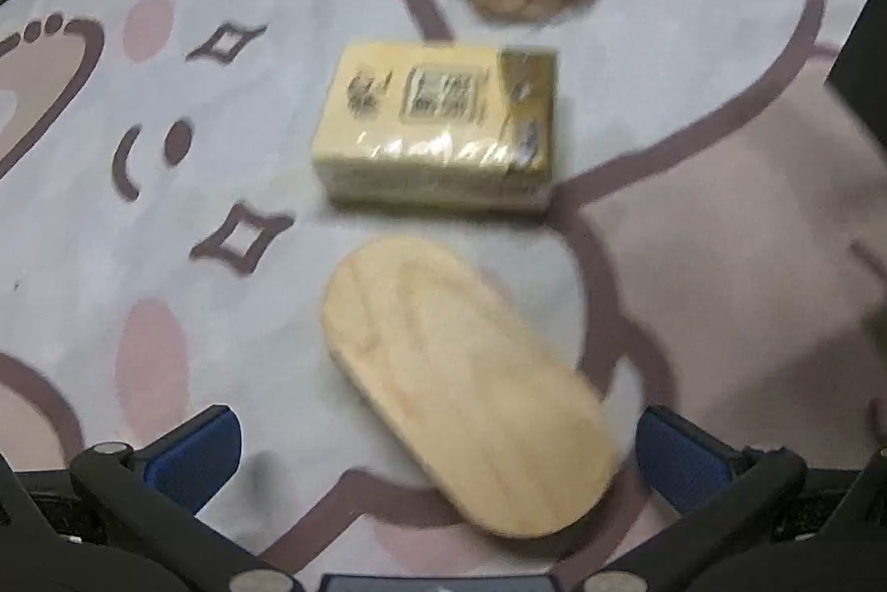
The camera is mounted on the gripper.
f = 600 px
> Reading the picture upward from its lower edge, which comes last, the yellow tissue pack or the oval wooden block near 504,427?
The yellow tissue pack
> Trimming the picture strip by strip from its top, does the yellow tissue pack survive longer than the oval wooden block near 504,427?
No
